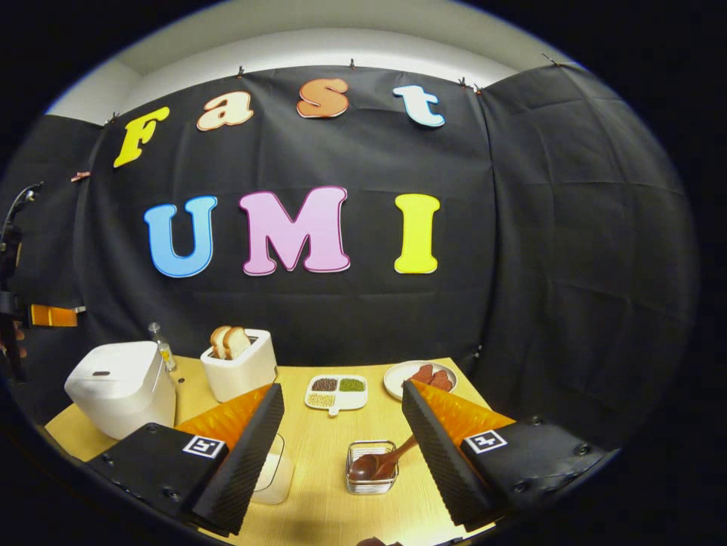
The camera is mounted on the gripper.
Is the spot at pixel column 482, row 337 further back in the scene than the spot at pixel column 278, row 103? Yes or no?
yes
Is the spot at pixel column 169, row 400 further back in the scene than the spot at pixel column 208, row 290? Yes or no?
no
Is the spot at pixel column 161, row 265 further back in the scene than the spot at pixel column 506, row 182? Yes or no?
no
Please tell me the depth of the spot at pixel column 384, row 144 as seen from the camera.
76.9 centimetres
